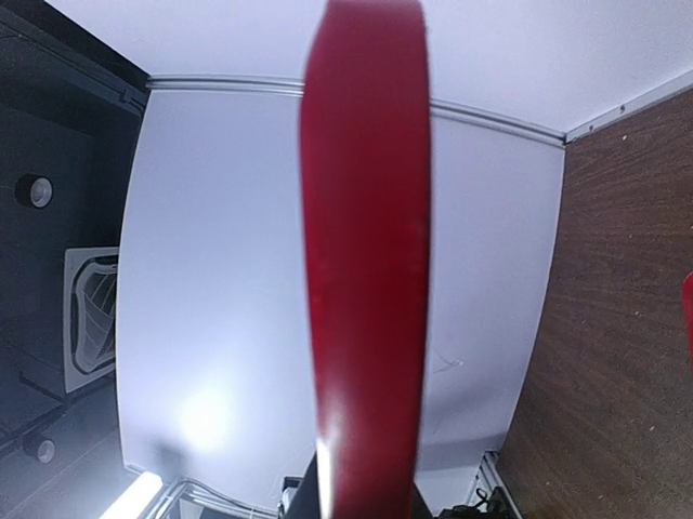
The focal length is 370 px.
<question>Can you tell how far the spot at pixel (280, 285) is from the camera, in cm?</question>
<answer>73.3</answer>
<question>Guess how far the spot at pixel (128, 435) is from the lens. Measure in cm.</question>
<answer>77.2</answer>
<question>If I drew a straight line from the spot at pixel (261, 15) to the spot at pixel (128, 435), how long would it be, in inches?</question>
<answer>39.5</answer>
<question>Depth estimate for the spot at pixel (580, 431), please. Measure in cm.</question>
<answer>43.0</answer>
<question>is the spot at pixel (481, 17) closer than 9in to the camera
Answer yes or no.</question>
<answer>No</answer>
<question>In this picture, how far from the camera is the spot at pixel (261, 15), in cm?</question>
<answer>45.8</answer>
